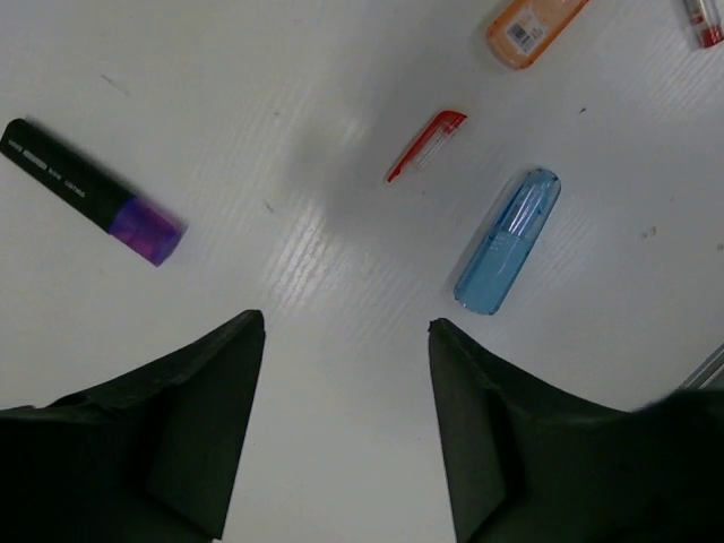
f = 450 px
What's the depth of the blue cap at column 509, row 241 in this frame (m)? A rough figure will do.
=> I'd estimate 0.24 metres.
Quick one: depth of pixel column 87, row 98 (m)? A rough figure will do.
=> Maybe 0.24 metres.
How far off is the blue cap at column 509, row 241 from the small red clip at column 427, row 146 (m)? A rough figure will do.
=> Estimated: 0.07 metres.
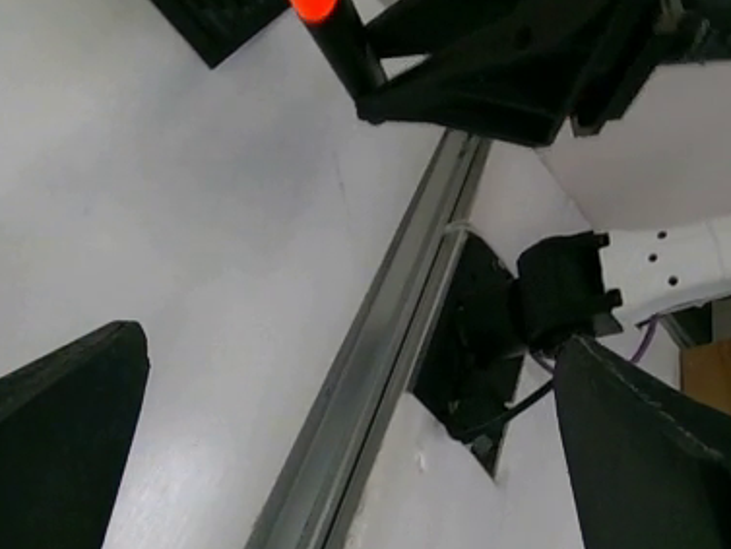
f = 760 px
What's the depth of pixel column 256, row 154 in this frame (m)? A rough figure will do.
=> I'd estimate 0.56 metres.
Quick one: depth of pixel column 454, row 165 (m)? A rough figure will do.
=> Maybe 0.76 metres.
How far off is pixel column 722, row 326 from pixel column 666, row 354 (m)? A rough figure will do.
=> Estimated: 0.11 metres.
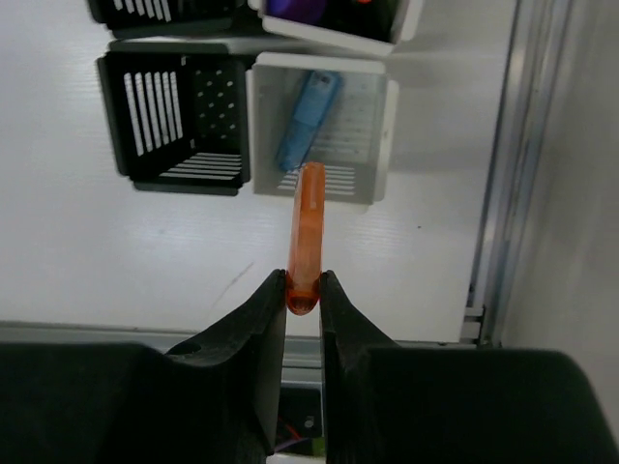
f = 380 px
What's the depth of the blue cap at column 308, row 118 in this frame (m)? A rough figure will do.
=> I'd estimate 0.28 metres.
Quick one: depth of pixel column 573, row 31 (m)? A rough figure will do.
=> Maybe 0.30 metres.
How far off is the translucent orange cap at column 308, row 227 from the blue cap at column 308, row 118 (m)? A rough figure will do.
=> Estimated: 0.15 metres.
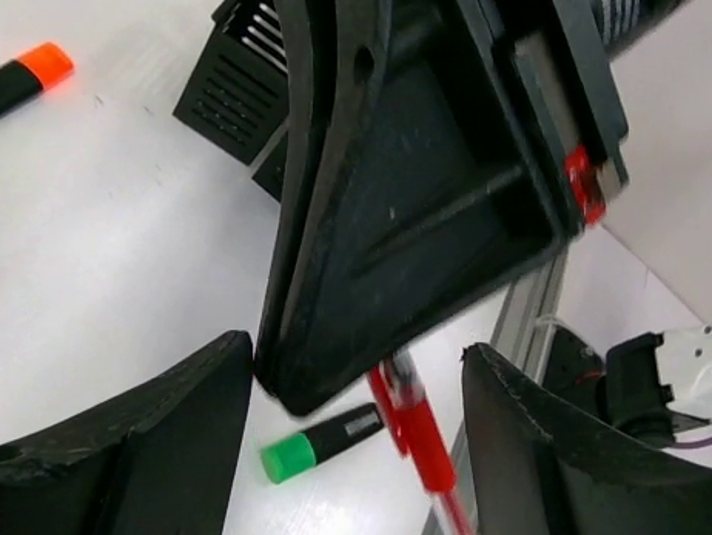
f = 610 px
What's the depth of pixel column 210, row 76 in this frame (m)? A rough figure will do.
=> I'd estimate 0.46 metres.
Quick one: depth of the red pen at column 418, row 434 (m)? A rough figure will do.
=> Maybe 0.16 metres.
How far off is pixel column 658, row 313 from pixel column 361, row 327 (m)? A rough figure will do.
=> Estimated: 0.74 metres.
